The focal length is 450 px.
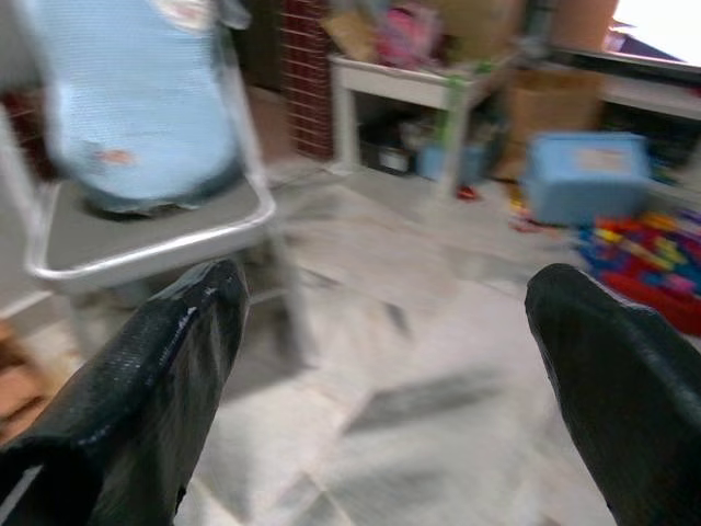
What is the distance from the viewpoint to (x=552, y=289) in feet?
0.299

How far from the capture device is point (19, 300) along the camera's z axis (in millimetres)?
1036

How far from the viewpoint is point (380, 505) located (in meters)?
0.785

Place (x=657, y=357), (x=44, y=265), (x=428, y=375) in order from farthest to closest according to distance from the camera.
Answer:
(x=428, y=375) > (x=44, y=265) > (x=657, y=357)

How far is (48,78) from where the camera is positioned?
29.33 inches

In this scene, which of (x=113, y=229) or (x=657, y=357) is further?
(x=113, y=229)

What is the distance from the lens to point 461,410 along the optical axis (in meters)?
0.912

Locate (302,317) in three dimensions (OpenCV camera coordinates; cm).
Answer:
(-10.3, 13.2, 99.2)

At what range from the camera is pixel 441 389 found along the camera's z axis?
948mm

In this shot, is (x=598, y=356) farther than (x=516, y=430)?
No

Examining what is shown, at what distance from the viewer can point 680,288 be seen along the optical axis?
1.116m

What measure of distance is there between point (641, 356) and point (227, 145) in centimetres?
84.5

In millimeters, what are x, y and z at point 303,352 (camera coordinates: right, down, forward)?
(-103, 217, 1022)

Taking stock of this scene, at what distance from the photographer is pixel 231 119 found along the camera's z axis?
847 millimetres

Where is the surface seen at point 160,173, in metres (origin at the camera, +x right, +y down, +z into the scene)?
(-0.329, -0.147, 0.773)

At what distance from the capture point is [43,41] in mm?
733

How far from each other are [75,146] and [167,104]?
16.7cm

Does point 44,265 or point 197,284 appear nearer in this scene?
point 197,284

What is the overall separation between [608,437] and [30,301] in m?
1.261

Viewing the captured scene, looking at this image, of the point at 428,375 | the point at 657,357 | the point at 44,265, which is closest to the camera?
the point at 657,357

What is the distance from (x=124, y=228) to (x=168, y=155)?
0.148 m

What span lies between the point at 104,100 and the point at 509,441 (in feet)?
3.179

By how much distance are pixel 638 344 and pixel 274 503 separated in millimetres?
857
